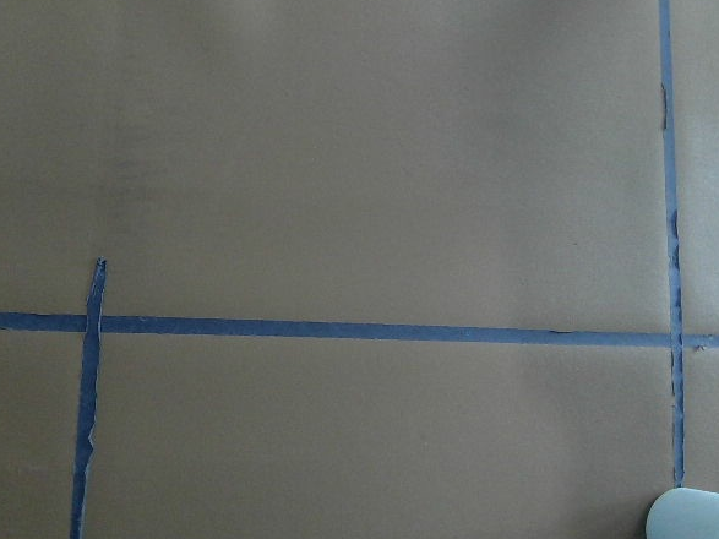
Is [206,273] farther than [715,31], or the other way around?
[715,31]

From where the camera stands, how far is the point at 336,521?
0.346 m

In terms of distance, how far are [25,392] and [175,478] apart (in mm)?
95

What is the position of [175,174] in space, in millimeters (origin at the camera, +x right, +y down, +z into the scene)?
(-110, -57, 344)

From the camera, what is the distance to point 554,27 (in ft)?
1.368

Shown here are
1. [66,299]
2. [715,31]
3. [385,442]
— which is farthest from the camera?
[715,31]

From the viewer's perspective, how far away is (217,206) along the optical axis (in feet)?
1.141

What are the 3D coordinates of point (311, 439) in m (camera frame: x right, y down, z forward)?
(-0.029, 0.104, 0.348)

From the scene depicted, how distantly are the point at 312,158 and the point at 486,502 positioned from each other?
0.823 ft

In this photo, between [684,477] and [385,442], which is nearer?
[385,442]

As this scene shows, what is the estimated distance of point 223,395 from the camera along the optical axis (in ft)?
1.108

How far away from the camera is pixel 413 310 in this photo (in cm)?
37.1

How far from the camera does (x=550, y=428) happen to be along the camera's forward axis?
1.268 feet

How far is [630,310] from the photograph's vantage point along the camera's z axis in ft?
1.345

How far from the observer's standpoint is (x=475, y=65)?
1.309ft

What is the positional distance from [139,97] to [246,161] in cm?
7.3

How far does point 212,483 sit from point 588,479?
0.252 meters

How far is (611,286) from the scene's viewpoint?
40.8 centimetres

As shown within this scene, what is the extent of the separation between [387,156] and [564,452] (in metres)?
0.234

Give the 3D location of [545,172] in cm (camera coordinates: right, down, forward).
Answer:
(13.2, -6.9, 40.4)

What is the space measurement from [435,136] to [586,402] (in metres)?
0.211

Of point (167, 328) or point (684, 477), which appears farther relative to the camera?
point (684, 477)

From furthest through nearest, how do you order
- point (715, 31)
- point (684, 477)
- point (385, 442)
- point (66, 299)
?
point (715, 31)
point (684, 477)
point (385, 442)
point (66, 299)
